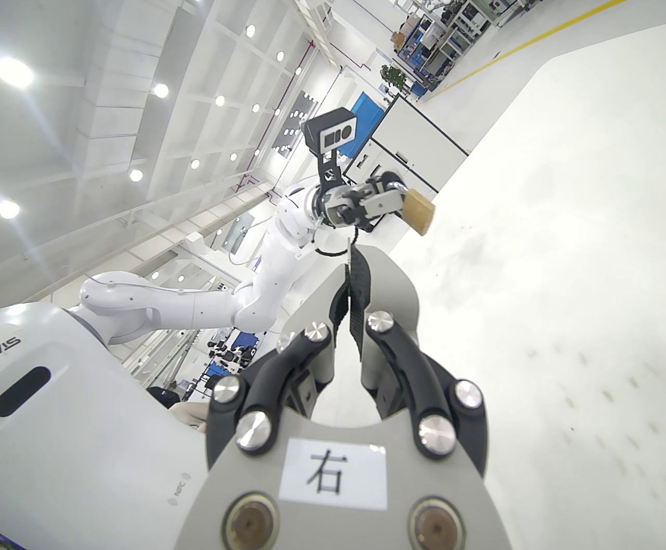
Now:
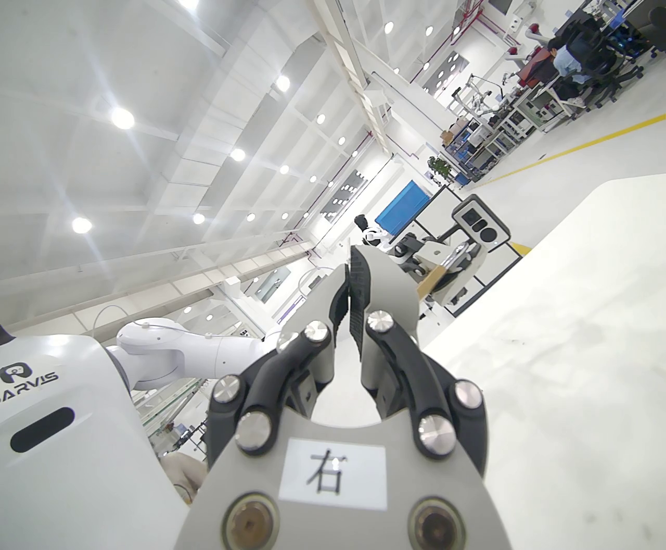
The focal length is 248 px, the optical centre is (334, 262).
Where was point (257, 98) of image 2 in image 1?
[168, 15]
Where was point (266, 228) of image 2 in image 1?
[215, 174]
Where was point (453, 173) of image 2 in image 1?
[409, 83]
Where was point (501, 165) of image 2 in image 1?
[457, 69]
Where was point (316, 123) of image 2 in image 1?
[245, 37]
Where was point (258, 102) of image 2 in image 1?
[171, 20]
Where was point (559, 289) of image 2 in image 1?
[502, 171]
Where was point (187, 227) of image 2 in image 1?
[125, 187]
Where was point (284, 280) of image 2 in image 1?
[249, 227]
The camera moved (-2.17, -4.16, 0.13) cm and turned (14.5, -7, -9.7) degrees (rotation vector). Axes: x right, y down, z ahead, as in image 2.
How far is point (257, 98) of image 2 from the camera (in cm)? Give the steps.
Same point in image 1: (168, 15)
Lens distortion: too large to triangulate
Estimated depth: about 301.2 cm
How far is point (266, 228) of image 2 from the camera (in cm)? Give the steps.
Same point in image 1: (215, 174)
Lens distortion: small
With the camera's turn undone = (215, 174) rotated by (-14.5, 7, 9.7) degrees = (266, 228)
Disparity in x = 266 - 266 = 0 px, too small to triangulate
Estimated depth: about 554.1 cm
